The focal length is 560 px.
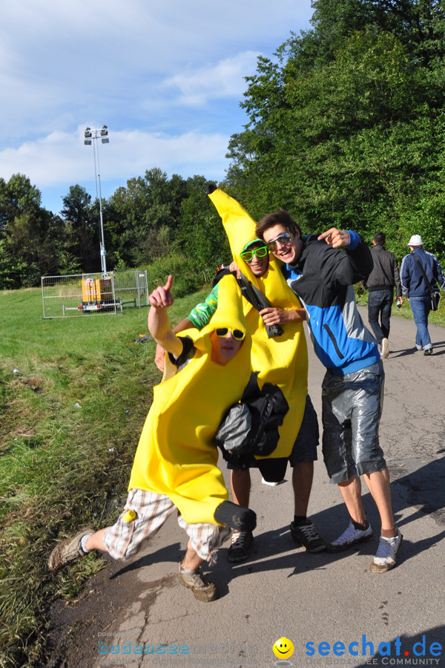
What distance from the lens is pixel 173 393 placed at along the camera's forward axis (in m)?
2.89

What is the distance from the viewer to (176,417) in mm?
2906

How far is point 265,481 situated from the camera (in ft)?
11.8

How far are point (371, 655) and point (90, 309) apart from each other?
19896 mm

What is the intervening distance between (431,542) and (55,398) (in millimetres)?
5633

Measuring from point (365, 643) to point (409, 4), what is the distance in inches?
1315

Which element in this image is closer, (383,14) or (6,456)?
(6,456)

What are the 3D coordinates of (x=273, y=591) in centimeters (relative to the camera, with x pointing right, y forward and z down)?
(29, 317, 145)

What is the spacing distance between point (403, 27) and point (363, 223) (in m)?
12.6

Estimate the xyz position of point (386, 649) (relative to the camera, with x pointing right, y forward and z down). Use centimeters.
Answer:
(77, 264, 148)

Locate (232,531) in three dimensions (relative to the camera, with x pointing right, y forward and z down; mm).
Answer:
(66, 3703, 1298)

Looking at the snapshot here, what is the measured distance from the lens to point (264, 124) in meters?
37.0

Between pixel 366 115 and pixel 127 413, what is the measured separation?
21714mm

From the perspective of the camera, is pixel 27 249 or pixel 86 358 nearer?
pixel 86 358

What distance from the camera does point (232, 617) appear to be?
116 inches

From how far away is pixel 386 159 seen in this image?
22500 mm

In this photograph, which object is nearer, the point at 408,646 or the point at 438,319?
the point at 408,646

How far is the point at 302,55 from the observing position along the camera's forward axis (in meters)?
37.1

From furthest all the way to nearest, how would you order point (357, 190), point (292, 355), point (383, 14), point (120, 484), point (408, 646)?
point (383, 14), point (357, 190), point (120, 484), point (292, 355), point (408, 646)

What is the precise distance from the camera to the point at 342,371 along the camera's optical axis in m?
3.43

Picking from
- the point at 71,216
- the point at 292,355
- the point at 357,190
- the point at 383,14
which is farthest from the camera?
the point at 71,216

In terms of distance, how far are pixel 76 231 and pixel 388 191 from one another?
1866 inches

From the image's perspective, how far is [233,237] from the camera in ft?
11.9
